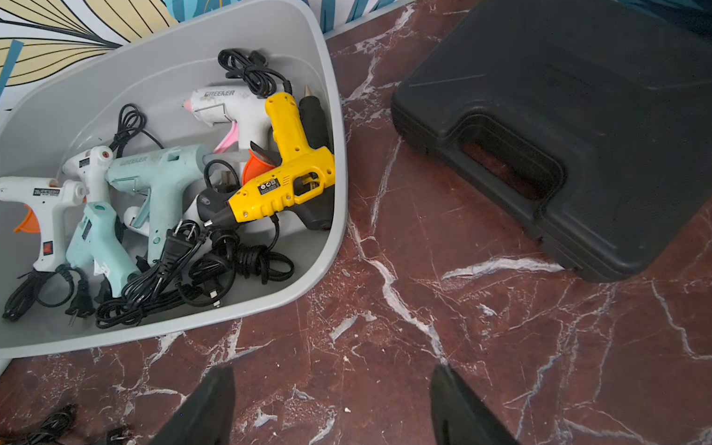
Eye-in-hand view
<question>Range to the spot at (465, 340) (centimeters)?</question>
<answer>29.8 centimeters</answer>
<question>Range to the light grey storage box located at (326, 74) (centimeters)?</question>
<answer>29.2 centimeters</answer>
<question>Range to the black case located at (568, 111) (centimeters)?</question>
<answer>26.4 centimeters</answer>
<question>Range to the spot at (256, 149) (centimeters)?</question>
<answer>31.0 centimeters</answer>
